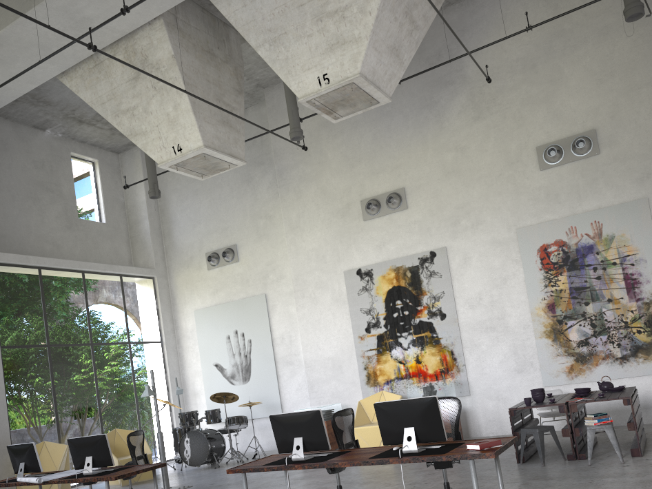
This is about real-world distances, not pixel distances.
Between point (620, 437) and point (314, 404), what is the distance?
6.46 meters

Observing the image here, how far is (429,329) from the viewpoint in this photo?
40.3 ft

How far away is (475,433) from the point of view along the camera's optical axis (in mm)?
11557

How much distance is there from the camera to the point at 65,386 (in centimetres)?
2988

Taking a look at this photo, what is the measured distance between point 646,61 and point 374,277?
20.3 ft

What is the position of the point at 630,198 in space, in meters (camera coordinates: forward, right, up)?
(10.83, 5.30, 0.77)

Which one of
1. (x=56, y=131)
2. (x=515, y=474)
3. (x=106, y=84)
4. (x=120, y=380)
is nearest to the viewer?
(x=515, y=474)

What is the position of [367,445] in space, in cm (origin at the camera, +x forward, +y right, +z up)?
(1141, 81, -390)

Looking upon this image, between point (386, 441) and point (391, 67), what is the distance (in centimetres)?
618

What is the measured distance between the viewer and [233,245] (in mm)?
15551

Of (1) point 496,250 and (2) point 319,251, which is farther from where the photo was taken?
(2) point 319,251

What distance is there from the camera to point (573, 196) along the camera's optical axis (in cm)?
1130

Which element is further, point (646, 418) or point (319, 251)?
point (319, 251)

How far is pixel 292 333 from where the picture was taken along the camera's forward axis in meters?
14.4

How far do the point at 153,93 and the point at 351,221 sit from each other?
4.83 meters

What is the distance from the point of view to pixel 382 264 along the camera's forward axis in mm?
12967

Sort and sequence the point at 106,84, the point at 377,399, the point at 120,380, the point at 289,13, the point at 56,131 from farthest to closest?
the point at 120,380
the point at 56,131
the point at 377,399
the point at 106,84
the point at 289,13

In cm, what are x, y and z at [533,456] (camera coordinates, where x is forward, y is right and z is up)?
(867, 309, -313)

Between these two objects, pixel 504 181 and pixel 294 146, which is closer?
pixel 504 181

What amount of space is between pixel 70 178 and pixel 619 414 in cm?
1356

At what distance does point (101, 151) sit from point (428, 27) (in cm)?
1004

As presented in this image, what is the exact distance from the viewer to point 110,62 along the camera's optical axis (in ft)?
36.8

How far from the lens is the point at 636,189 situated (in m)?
10.8
